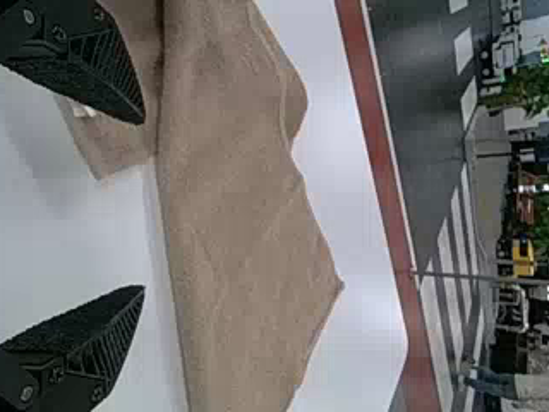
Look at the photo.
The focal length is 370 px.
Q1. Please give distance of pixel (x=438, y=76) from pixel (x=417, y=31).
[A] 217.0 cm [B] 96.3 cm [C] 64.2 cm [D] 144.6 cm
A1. B

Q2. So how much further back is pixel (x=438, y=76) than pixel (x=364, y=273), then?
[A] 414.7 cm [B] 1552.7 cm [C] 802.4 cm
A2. A

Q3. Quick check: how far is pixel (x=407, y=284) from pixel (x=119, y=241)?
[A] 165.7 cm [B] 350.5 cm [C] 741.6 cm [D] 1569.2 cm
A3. B

